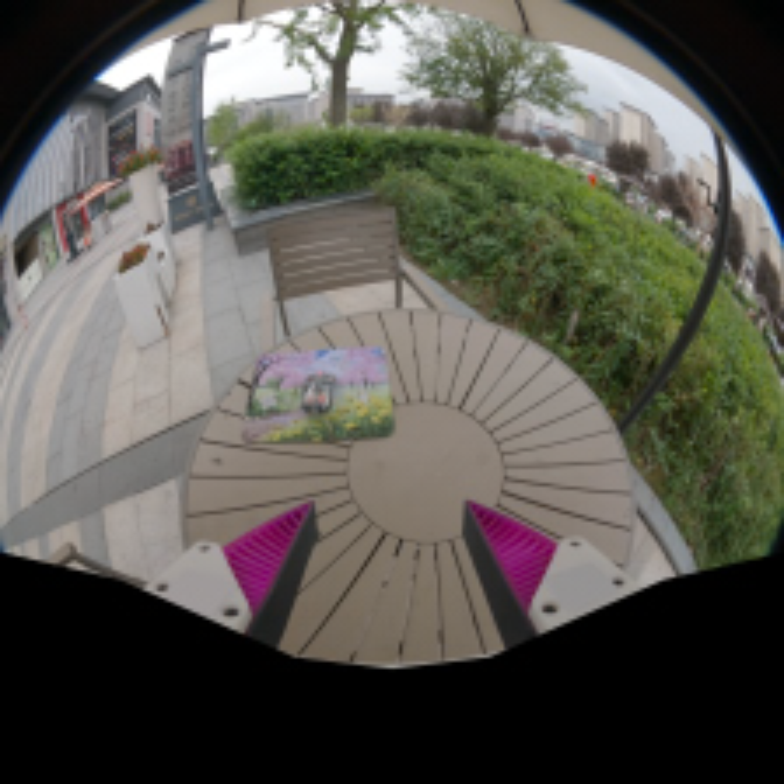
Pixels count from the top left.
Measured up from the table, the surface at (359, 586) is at 0 mm.
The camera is 438 mm above the table.
